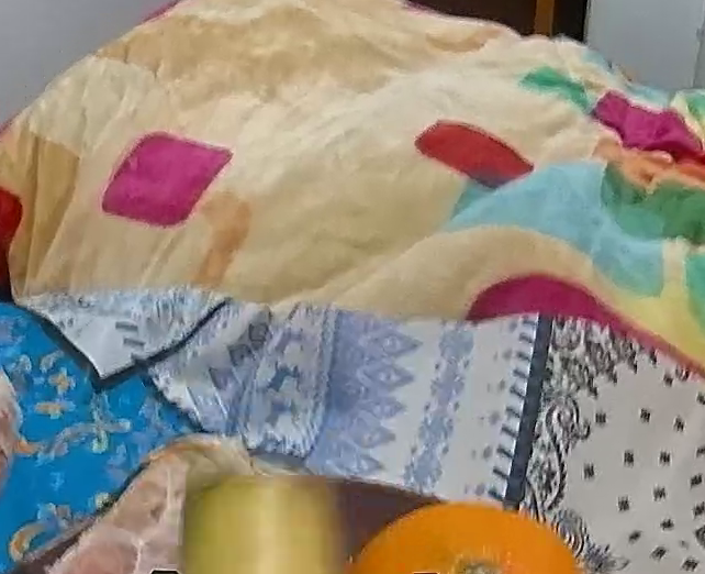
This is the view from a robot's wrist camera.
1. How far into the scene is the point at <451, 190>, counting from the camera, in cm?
Somewhere near 46.4 centimeters.
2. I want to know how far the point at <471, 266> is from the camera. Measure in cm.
The camera is 36.0 centimeters from the point at <471, 266>.
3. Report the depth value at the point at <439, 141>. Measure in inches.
I'd say 19.9 inches.
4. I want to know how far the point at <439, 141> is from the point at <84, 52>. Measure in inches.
The distance is about 53.9 inches.
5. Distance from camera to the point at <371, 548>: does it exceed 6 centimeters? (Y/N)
Y
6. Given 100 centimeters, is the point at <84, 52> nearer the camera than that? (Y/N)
N
